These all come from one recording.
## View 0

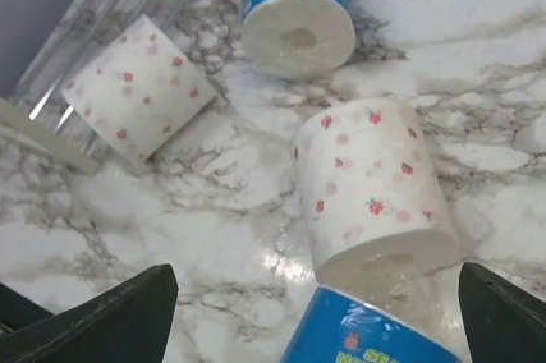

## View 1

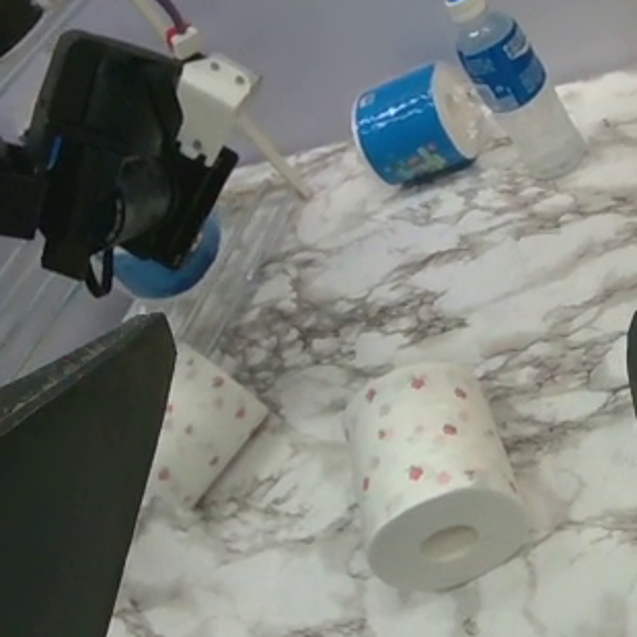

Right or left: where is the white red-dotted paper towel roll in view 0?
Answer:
left
